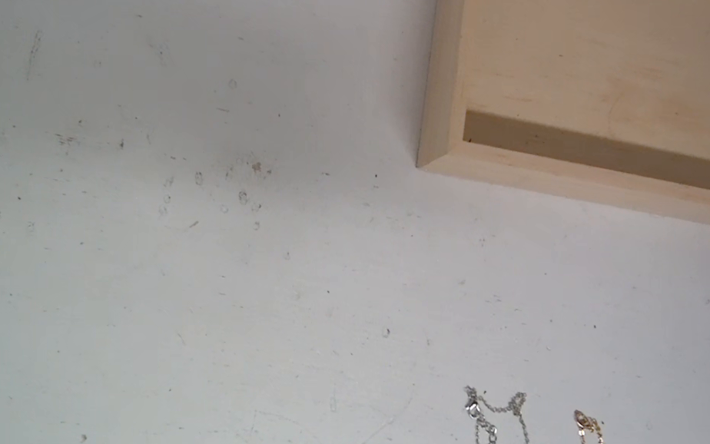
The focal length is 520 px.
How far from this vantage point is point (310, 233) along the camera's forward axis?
0.25 meters

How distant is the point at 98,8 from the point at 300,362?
17.8 cm

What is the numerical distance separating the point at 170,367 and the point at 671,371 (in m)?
0.26

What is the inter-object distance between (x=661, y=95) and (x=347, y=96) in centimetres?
17.3

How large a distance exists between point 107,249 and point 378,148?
0.14 metres

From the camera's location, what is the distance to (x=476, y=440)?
0.26 m

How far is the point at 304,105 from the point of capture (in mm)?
252

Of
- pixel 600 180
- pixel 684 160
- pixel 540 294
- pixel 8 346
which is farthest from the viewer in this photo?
pixel 684 160

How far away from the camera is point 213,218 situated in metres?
0.24

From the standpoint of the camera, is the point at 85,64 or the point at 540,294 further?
the point at 540,294

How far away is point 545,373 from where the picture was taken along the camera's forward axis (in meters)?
0.27

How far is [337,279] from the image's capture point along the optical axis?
24.9 cm

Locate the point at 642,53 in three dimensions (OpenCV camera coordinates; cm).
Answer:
(15.2, -8.3, 29.5)

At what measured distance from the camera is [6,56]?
223mm

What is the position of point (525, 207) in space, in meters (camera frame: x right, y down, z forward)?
(0.086, -0.006, 0.275)

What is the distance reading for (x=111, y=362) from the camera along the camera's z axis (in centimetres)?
22.2

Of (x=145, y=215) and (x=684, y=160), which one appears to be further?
(x=684, y=160)

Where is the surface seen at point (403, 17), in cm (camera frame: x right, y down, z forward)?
(2.2, -9.4, 26.8)

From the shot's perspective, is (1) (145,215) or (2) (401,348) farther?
(2) (401,348)

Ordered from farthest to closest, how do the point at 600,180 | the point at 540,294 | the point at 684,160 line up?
the point at 684,160 > the point at 540,294 > the point at 600,180

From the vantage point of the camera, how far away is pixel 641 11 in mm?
297

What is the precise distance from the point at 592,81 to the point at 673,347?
141mm

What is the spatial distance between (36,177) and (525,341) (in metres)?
0.24
